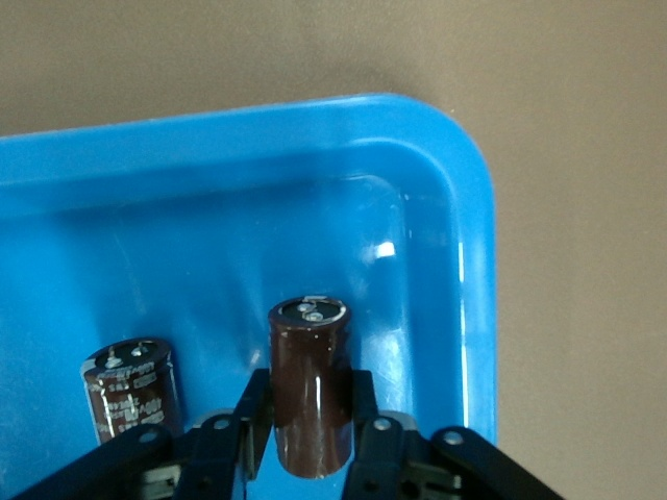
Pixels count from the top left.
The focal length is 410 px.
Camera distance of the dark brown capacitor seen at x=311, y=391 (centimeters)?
Around 13.5 centimeters.
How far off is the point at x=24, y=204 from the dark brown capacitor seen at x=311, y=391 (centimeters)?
~11.9 centimeters
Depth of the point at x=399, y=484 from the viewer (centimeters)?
It's about 8.7 centimeters away.
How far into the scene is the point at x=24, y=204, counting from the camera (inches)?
Looks like 5.5 inches.
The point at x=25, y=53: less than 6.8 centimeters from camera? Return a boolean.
false
